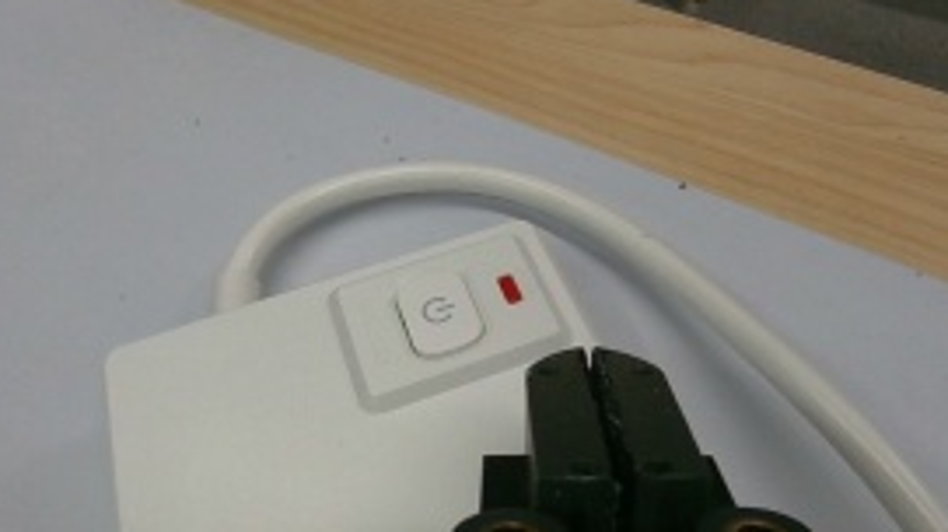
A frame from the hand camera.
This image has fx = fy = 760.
Judging by the image, how wide do you think the white power button seen at (439,313) is? Reply in plain English.
Width-wise, the white power button seen at (439,313) comes in at 0.5 inches.
